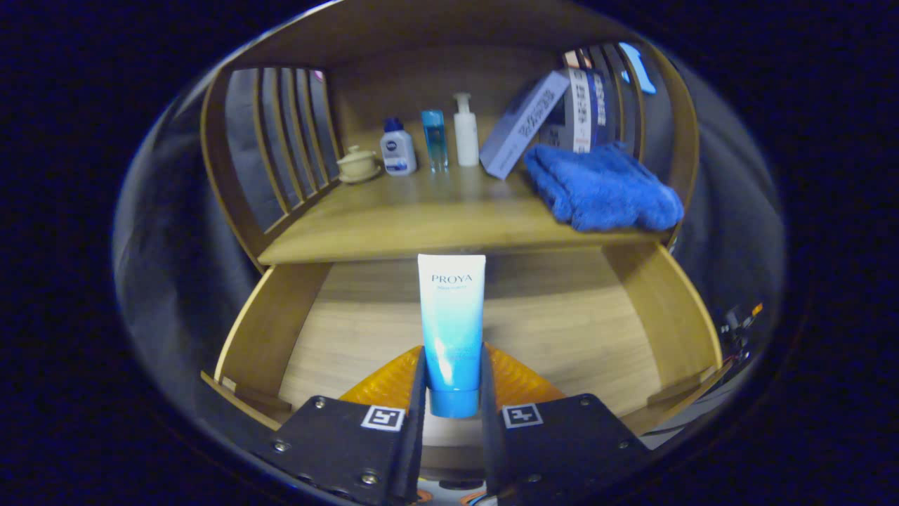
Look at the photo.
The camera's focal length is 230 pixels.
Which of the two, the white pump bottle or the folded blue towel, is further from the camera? the white pump bottle
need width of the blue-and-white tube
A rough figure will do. roughly 3 centimetres
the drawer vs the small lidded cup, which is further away the small lidded cup
